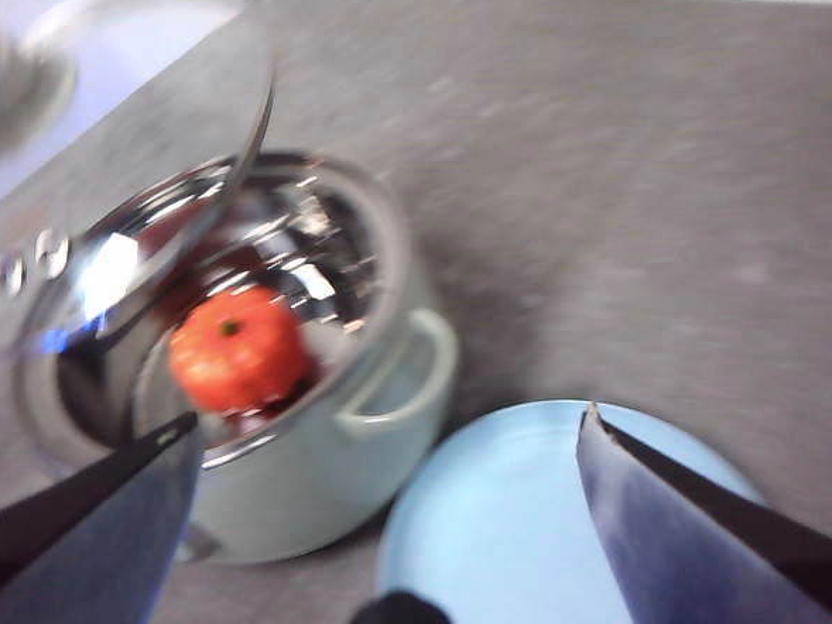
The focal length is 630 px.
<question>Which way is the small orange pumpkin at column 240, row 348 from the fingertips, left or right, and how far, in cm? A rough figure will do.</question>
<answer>left 9</answer>
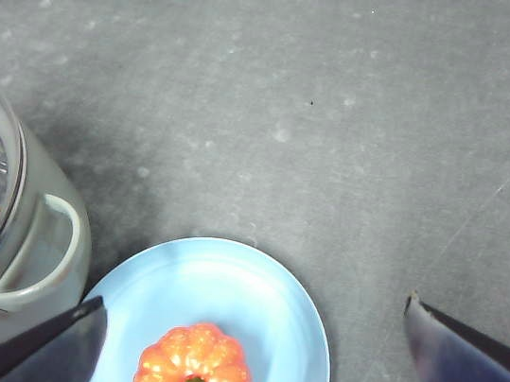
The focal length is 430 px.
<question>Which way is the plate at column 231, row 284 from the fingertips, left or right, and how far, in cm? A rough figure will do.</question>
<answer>left 2</answer>
